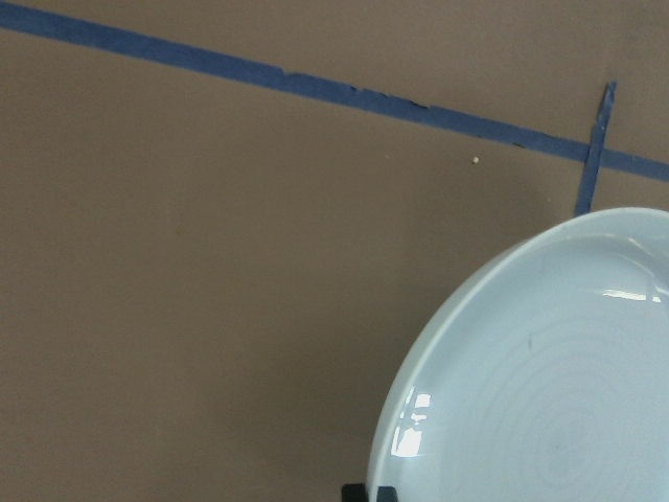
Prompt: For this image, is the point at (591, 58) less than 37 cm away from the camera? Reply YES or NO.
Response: YES

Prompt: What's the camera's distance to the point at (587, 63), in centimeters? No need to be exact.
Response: 25 cm

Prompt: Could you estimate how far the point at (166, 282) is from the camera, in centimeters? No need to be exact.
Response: 21 cm

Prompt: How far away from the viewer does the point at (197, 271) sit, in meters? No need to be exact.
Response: 0.21 m

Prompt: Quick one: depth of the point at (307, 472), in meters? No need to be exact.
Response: 0.23 m

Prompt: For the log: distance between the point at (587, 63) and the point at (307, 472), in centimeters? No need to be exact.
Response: 25 cm

